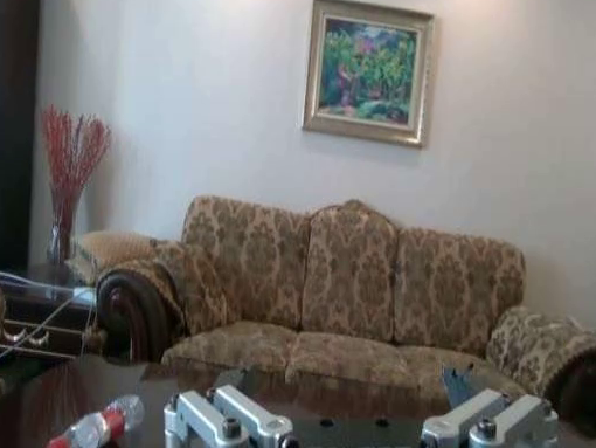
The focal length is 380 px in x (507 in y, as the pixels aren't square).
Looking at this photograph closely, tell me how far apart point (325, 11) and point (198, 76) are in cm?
94.0

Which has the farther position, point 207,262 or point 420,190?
point 420,190

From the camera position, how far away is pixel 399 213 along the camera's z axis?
8.569ft

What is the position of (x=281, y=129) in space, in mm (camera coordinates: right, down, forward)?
(-111, -492, 2688)

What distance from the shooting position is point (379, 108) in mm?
2629

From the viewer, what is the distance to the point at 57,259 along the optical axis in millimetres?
2525

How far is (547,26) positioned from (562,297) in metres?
1.414

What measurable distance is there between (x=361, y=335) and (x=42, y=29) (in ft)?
8.798

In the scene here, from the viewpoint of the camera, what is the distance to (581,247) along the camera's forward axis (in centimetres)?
248.6

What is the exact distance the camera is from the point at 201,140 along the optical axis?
2.723m

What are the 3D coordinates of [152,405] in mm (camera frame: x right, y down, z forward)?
(-385, 362, 1020)

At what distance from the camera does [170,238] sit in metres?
2.669

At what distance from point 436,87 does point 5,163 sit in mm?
2860

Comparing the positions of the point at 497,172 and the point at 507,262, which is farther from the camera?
the point at 497,172

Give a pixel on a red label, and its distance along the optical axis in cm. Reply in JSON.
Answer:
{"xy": [112, 421], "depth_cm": 80.7}

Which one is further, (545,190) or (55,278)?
(545,190)

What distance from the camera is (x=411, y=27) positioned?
8.503 ft

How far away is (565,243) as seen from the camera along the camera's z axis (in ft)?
8.194
